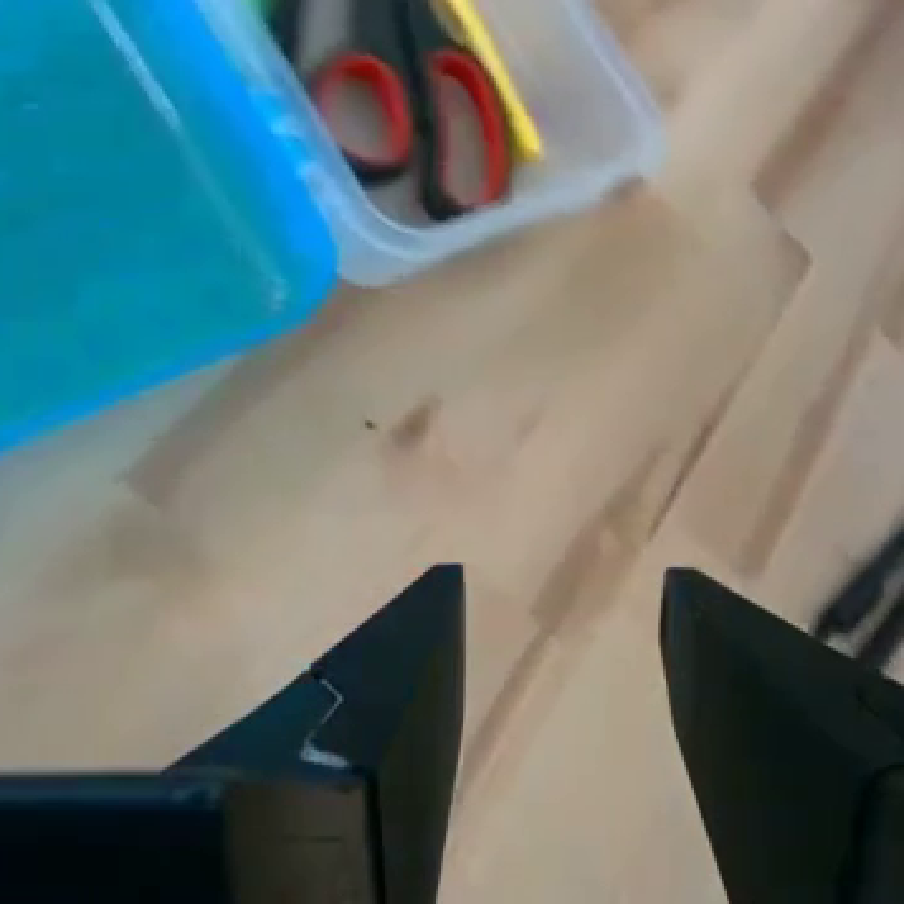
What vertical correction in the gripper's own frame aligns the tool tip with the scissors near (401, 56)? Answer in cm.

Up: 8.7 centimetres.

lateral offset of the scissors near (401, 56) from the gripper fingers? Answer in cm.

Left: 3.9 centimetres.

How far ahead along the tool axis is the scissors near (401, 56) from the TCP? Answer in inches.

7.6 inches.

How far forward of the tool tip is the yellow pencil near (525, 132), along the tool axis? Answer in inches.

8.3 inches.

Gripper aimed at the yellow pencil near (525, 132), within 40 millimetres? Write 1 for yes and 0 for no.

0

